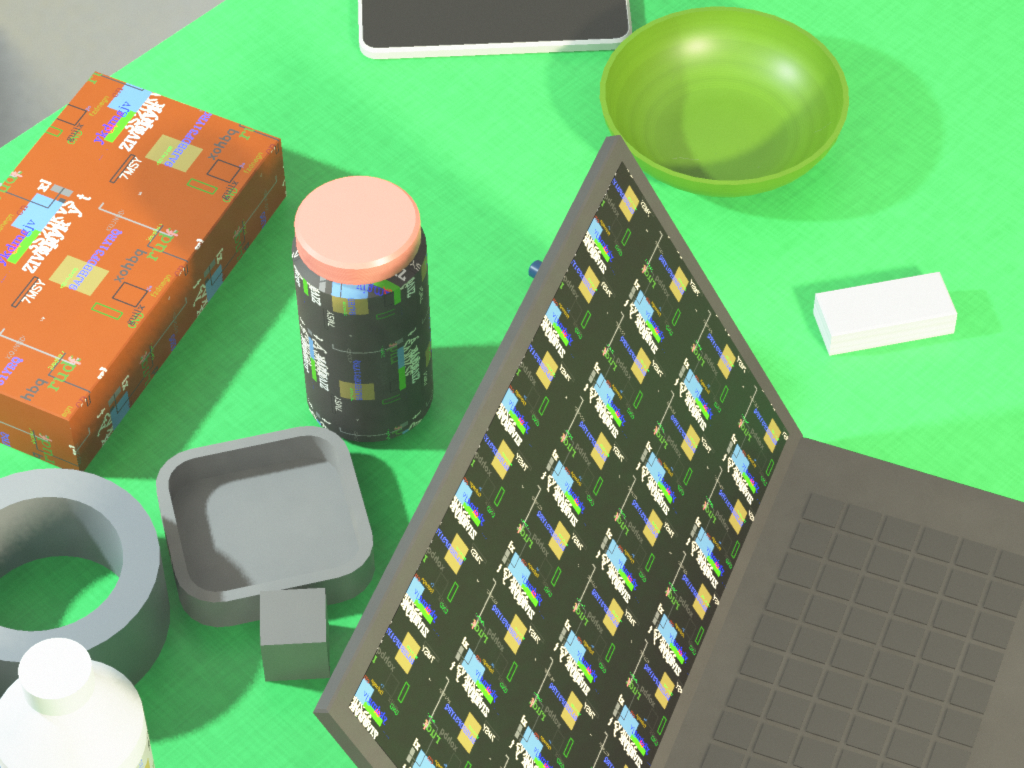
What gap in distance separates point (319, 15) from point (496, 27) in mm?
102

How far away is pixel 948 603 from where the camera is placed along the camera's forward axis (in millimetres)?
1346

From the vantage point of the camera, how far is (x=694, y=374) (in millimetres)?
1334

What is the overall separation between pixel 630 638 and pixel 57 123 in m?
0.45

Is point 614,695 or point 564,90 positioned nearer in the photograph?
point 614,695

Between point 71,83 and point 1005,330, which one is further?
point 71,83

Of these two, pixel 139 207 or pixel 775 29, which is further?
pixel 775 29

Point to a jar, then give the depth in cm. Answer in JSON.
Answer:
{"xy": [363, 308], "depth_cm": 133.8}

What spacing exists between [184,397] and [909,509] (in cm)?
36.6

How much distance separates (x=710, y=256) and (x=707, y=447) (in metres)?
0.19

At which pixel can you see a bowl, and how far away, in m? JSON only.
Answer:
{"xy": [724, 100], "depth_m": 1.566}

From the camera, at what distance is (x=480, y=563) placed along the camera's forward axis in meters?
1.19

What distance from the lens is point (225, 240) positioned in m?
1.48

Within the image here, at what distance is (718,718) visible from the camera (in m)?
1.31

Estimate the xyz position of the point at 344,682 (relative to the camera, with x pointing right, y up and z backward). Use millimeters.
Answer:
(-65, -116, -1115)

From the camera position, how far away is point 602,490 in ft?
4.16

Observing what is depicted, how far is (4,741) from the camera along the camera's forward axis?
120.1 centimetres

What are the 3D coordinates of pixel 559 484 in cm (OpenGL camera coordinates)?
(2.1, -4.4, -124.0)

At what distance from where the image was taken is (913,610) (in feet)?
4.41
